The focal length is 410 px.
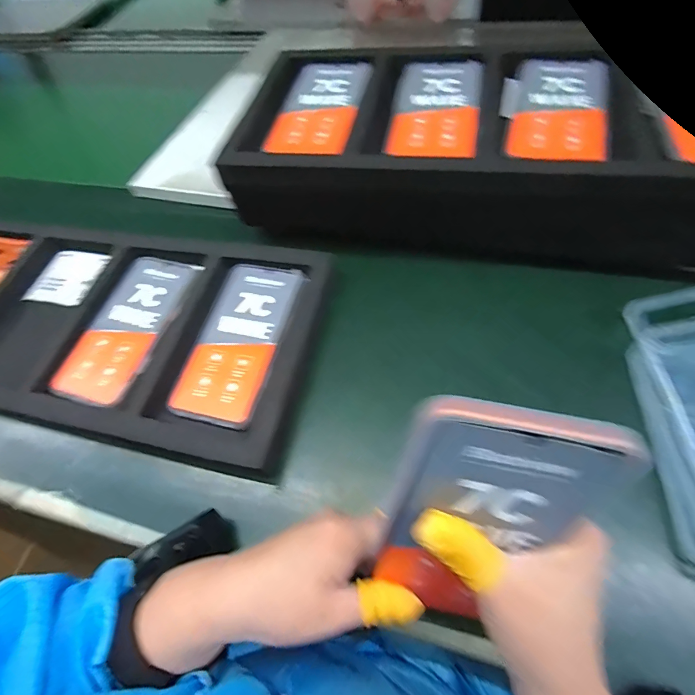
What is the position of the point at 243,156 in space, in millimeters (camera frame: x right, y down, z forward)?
(-96, -176, 374)

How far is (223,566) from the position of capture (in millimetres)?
239

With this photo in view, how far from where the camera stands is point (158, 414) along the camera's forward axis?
34.9 centimetres

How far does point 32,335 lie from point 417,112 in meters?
0.451

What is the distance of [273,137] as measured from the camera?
396 mm

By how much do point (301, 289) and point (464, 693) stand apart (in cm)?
36.8

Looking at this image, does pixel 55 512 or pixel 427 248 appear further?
pixel 427 248

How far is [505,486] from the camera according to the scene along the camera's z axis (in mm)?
162

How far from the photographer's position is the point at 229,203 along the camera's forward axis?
0.497 meters

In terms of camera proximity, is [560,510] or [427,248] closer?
[560,510]

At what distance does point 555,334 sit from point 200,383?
33.1cm

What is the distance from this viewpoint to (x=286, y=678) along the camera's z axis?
0.297 meters

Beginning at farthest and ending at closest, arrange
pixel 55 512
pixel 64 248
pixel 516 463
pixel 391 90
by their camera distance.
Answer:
pixel 64 248, pixel 391 90, pixel 55 512, pixel 516 463

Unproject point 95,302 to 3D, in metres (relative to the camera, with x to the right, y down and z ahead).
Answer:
(-0.264, -0.047, 0.425)

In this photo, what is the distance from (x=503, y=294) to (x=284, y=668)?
37.1 centimetres

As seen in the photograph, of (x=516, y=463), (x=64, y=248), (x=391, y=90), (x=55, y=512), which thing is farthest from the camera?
(x=64, y=248)

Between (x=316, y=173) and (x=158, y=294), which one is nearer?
(x=316, y=173)

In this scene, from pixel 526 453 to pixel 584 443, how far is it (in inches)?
0.75

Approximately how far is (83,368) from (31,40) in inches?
40.05

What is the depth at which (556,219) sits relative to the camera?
0.363 m

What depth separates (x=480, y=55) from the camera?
0.427 m

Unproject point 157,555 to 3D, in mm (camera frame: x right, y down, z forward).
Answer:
(-125, 136, 266)

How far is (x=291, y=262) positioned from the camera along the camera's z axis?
1.353 ft
